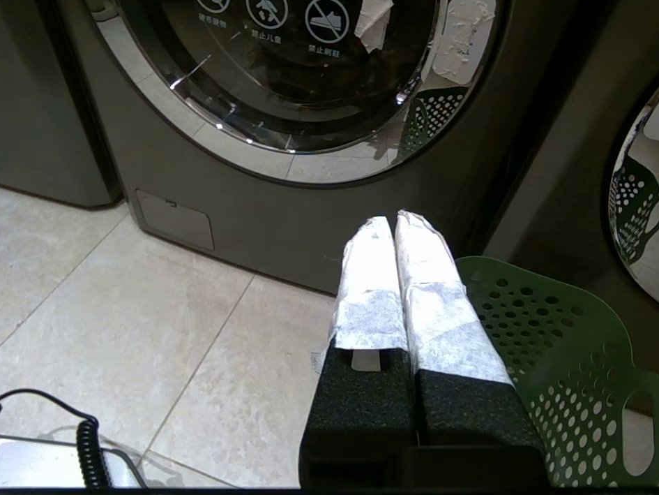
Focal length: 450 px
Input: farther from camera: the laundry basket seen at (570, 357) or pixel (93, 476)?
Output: The laundry basket seen at (570, 357)
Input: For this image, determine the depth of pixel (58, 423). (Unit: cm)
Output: 77.0cm
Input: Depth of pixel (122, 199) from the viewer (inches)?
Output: 43.5in
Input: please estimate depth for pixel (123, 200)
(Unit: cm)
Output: 110.0cm
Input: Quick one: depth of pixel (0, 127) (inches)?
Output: 36.2in
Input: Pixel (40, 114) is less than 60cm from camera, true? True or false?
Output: False
